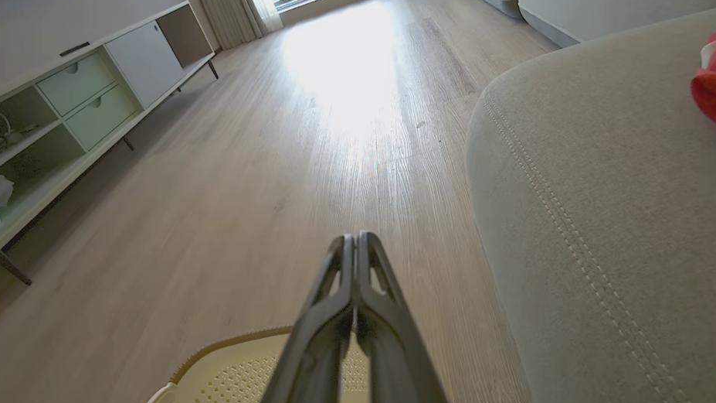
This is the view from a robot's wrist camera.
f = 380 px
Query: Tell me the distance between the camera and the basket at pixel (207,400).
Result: 20.6 in
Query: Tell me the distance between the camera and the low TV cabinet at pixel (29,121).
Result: 49.7 in
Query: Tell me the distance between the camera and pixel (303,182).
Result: 43.1 in
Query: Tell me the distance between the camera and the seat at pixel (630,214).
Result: 9.8 in
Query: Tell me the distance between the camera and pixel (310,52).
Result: 89.3 in
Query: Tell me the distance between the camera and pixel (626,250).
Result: 9.4 in
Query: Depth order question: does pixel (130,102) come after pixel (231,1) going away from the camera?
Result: no
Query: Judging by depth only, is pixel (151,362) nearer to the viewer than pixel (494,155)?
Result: no
